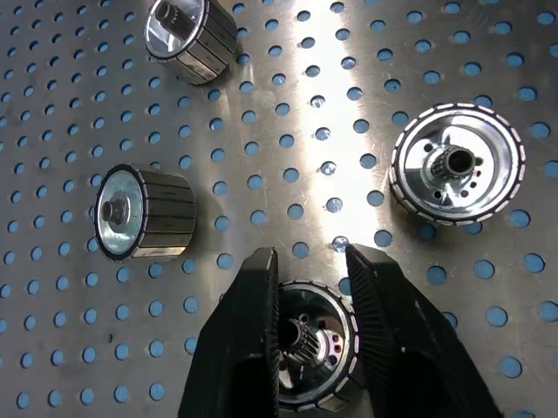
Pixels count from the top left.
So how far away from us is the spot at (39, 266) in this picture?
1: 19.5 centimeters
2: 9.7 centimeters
1
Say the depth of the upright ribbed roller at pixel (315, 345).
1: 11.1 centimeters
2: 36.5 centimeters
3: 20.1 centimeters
1
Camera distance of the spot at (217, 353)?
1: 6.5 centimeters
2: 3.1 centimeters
1
